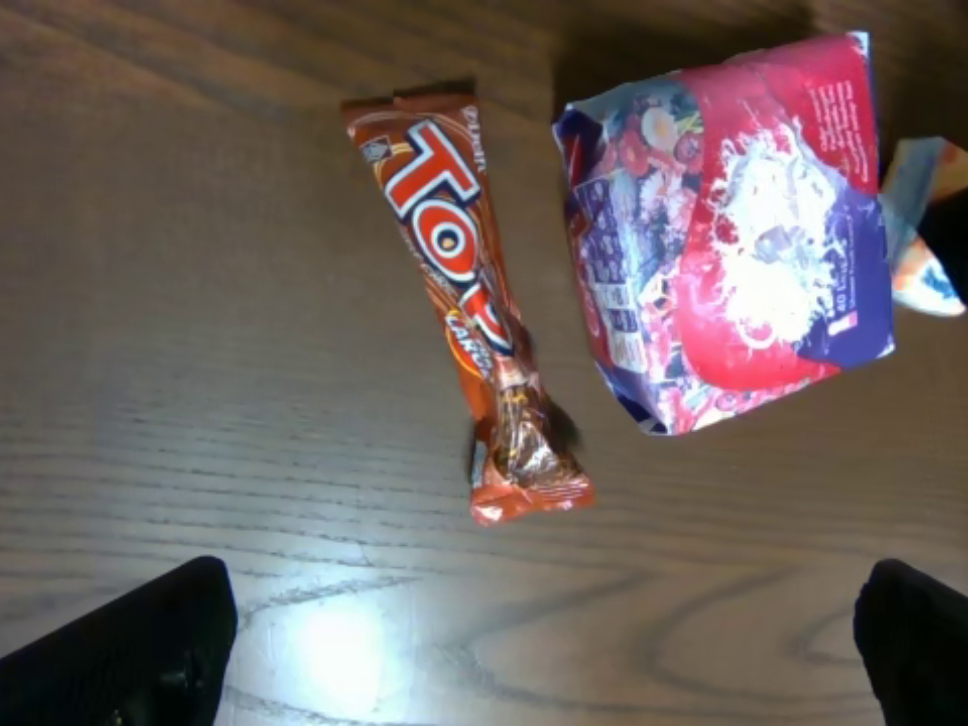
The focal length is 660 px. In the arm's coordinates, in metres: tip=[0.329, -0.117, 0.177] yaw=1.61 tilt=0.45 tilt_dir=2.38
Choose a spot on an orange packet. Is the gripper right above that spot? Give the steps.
Orange packet: pixel (414, 134)
Where the gripper would land: (395, 379)
Error right in the picture ≈ 0.007 m
Error up in the picture ≈ 0.093 m
Picture right, in the arm's axes = (cos(yaw), sin(yaw)) = (cos(1.61), sin(1.61)) = (-0.039, 0.999)
Picture up, in the arm's axes = (-sin(yaw), cos(yaw)) = (-0.999, -0.039)
Move = error right × picture right + error up × picture up = 0.007 × (-0.039, 0.999) + 0.093 × (-0.999, -0.039) = (-0.093, 0.003) m
Goal = tip + move = (0.329, -0.117) + (-0.093, 0.003) = (0.236, -0.114) m
Length of the move = √((-0.093)² + 0.003²) = 0.093 m
Lined up (within 0.02 m)? 0.093 ≥ 0.02, so no
